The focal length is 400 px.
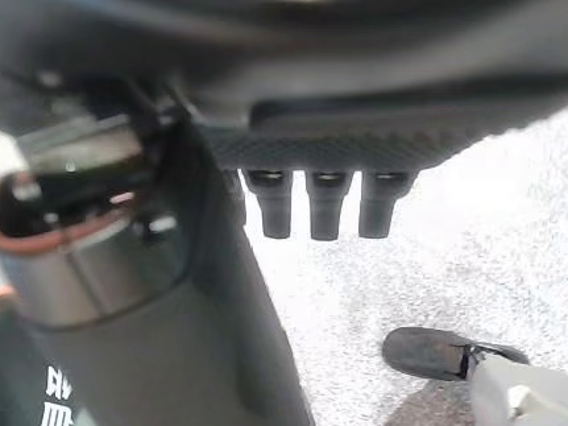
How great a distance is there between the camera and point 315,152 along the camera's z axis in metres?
0.08

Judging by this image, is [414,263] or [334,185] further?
[414,263]

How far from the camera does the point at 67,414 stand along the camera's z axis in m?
0.29

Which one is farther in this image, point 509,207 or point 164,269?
point 509,207

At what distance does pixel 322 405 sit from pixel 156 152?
1.893ft

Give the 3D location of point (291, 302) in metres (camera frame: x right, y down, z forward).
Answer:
(0.012, 0.139, 0.595)

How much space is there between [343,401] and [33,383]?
0.40m

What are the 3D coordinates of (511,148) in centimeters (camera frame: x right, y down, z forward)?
(31.8, -8.8, 56.1)

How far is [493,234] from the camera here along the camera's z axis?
1.776 ft

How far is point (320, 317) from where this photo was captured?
1.901 feet

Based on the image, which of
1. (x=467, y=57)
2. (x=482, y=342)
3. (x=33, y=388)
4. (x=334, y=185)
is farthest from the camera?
(x=482, y=342)

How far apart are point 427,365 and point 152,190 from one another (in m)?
0.53

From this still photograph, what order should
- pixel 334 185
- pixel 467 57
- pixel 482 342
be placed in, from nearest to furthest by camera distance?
1. pixel 467 57
2. pixel 334 185
3. pixel 482 342

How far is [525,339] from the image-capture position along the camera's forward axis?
504 mm

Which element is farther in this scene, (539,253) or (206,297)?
(539,253)

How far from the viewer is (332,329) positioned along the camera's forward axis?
571 mm

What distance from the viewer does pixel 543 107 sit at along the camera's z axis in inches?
2.45

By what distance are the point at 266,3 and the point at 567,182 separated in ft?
2.02

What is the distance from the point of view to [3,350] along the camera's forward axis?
32.1cm

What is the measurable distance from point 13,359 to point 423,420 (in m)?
0.49

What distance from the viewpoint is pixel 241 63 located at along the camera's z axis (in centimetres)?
5.4

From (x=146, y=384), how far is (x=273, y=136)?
0.152 feet

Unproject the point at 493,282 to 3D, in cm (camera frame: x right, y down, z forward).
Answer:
(28.8, 9.6, 52.8)
